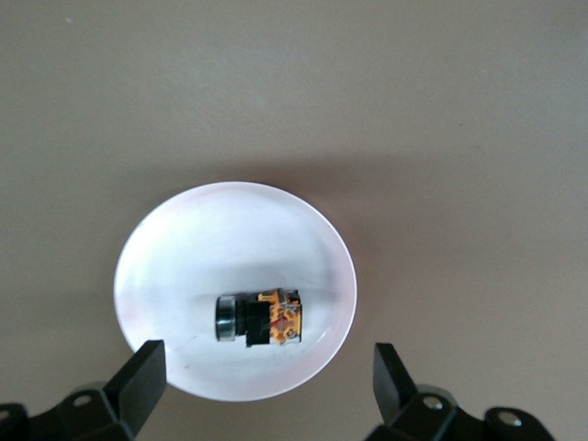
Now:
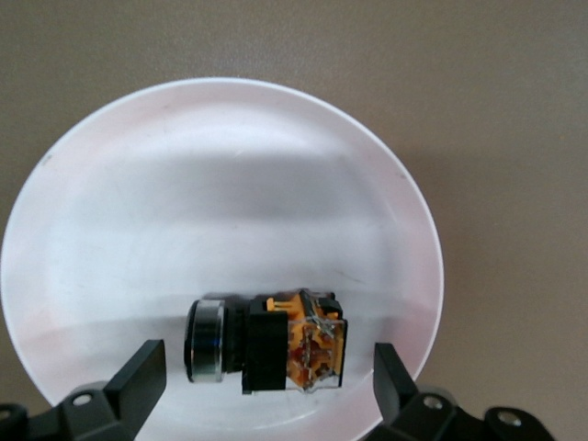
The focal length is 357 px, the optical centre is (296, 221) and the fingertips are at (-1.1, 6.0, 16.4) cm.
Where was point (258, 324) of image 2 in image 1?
[254, 308]
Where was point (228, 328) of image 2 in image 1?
[237, 310]
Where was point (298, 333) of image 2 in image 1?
[275, 312]
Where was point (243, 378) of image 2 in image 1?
[247, 339]
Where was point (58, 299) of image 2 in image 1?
[139, 299]
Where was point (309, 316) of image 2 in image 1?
[281, 302]
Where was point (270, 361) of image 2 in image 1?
[261, 329]
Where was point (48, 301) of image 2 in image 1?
[134, 300]
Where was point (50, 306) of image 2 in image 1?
[135, 302]
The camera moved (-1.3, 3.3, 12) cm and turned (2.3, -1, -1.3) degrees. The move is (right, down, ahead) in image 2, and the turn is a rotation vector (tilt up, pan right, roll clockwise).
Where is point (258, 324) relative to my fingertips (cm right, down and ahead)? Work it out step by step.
Match in image 1: (254, 308)
Lens distortion: small
With the camera's turn undone = (254, 308) rotated by (-2.3, 1, 1.3) degrees = (258, 322)
Disparity in y = 322 - 324 = -2 px, too small to triangulate
Depth ≈ 14.4 cm
Right of the camera = (x - centre x) · depth / focal length = (258 - 296) · 14.4 / 357 = -1.5 cm
Down from the camera = (y - centre y) · depth / focal length = (324 - 221) · 14.4 / 357 = 4.2 cm
Offset = (right, down, depth) - fingertips = (-1.5, 4.2, 14.4) - (-1.1, 6.0, 16.4) = (-0.4, -1.8, -2.0) cm
Would closing now pinch that exact spot? no
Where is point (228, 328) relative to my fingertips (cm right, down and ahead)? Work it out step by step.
Match in image 1: (237, 310)
Lens distortion: small
With the camera's turn undone = (237, 310) rotated by (-2.3, 1, 1.3) degrees = (241, 324)
Disparity in x = 241 - 228 = 13 px
Pixels from centre = 241 - 296 = -55 px
Depth = (focal length · move right - pixels from centre · move ahead) / disparity = (357 · (-1.3) - (-55) · 12) / 13 = (-464.1 - (-660)) / 13 = 195.9 / 13 = 15.1 cm
Right of the camera = (x - centre x) · depth / focal length = (228 - 296) · 15.1 / 357 = -2.9 cm
Down from the camera = (y - centre y) · depth / focal length = (328 - 221) · 15.1 / 357 = 4.5 cm
Offset = (right, down, depth) - fingertips = (-2.9, 4.5, 15.1) - (-1.1, 6.0, 16.4) = (-1.8, -1.5, -1.3) cm
Would closing now pinch that exact spot? maybe
